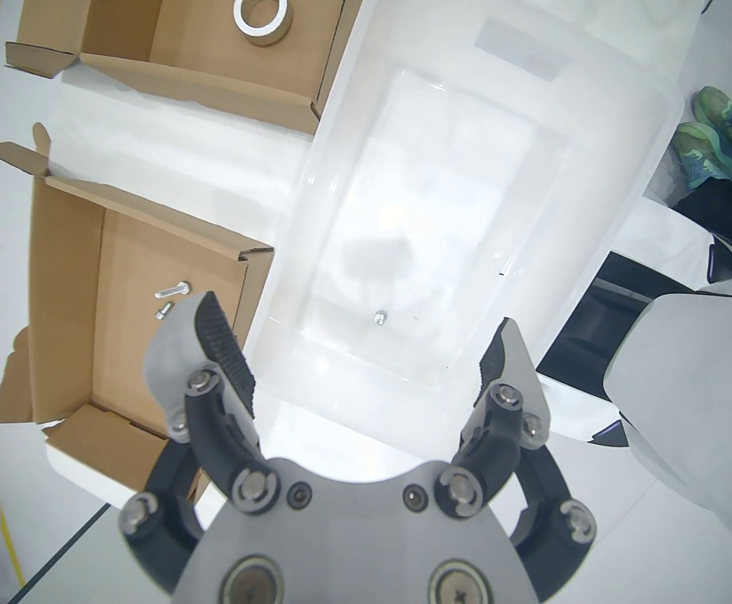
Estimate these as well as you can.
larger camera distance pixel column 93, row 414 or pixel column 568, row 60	Pixel column 93, row 414
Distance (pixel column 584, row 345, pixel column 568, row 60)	616 mm
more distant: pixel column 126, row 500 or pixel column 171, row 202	Pixel column 126, row 500
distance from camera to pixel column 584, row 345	619 mm
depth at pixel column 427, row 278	274 mm
